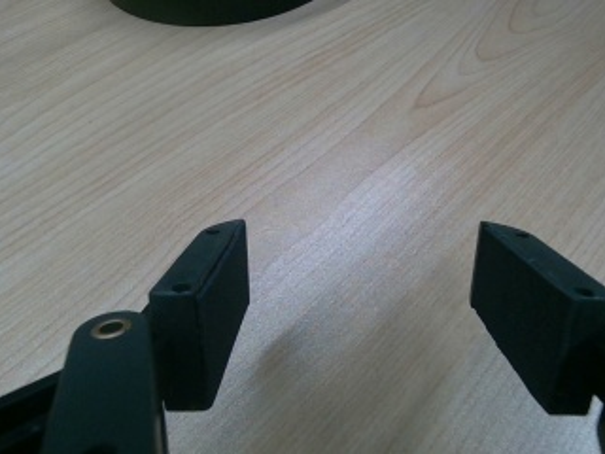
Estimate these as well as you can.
The distance between the lens and the surface at column 273, row 337 is 4.7in.
From the camera's viewpoint, the farther of the surface at column 518, row 422 and the surface at column 397, row 260 is the surface at column 397, row 260.
Going straight from the surface at column 397, row 260 to the surface at column 137, row 256 covers 3.4in.
The picture puts the surface at column 174, row 331 at a depth of 2.7in.
The surface at column 137, row 256 has a depth from the camera of 5.4in.
